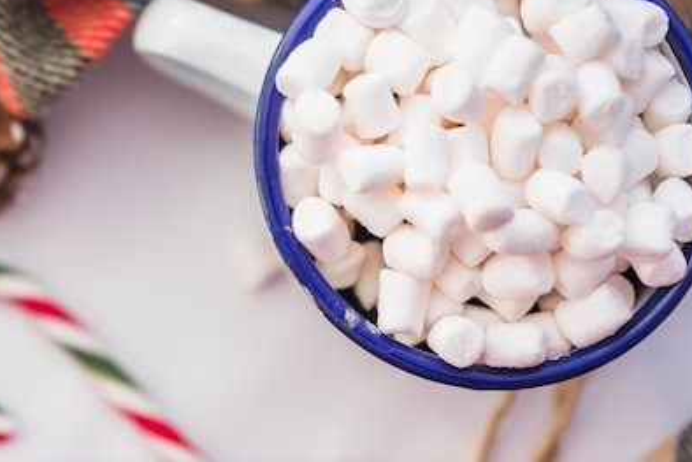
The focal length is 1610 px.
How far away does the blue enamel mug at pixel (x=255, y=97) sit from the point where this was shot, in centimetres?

33.0 cm.

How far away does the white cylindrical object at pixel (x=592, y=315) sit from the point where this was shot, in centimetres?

30.2 cm.

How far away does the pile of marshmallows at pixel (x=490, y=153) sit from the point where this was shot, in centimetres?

29.9 cm.

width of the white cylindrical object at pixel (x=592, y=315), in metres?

0.009 m.

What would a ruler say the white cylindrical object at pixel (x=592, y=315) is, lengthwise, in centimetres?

1.3 cm.

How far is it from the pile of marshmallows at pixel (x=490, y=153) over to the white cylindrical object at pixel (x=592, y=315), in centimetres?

3.6 cm.

